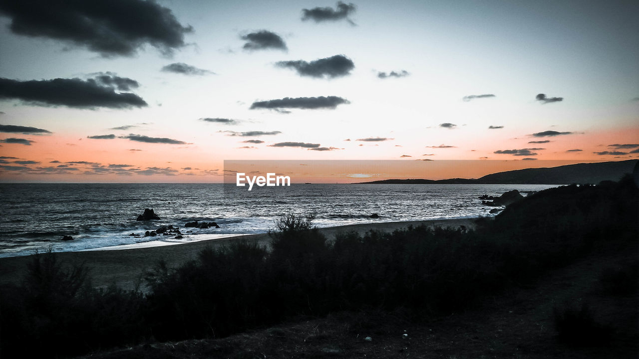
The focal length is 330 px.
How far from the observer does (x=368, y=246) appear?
9.34 metres

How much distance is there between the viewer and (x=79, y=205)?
177ft

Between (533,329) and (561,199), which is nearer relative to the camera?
(533,329)

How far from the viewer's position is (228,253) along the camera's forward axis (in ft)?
27.8

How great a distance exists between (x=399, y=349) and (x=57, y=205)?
64.6m

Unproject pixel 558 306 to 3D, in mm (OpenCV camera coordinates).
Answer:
(4772, 2533, 6660)

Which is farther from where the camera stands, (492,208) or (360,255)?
(492,208)

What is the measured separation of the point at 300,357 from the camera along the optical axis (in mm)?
4883

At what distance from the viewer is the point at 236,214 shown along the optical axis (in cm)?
4409

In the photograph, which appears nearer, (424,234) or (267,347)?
(267,347)

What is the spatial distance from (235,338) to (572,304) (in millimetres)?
6548

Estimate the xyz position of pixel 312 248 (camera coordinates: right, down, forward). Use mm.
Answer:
(-205, 2084, 10141)

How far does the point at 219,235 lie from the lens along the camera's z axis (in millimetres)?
25797

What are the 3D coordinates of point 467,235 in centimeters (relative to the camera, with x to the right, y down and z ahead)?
(457, 172, 1034)

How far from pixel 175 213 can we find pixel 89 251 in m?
30.3

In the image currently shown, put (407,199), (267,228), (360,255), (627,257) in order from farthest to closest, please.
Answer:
1. (407,199)
2. (267,228)
3. (627,257)
4. (360,255)

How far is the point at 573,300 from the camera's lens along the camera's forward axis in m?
6.96

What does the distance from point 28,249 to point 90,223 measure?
1382 cm

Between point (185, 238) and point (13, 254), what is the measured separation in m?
9.58

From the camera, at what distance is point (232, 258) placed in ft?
25.8

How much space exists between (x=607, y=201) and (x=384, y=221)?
20432 millimetres

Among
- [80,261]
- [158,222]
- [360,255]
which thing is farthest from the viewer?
[158,222]

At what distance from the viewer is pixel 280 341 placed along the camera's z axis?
5367mm
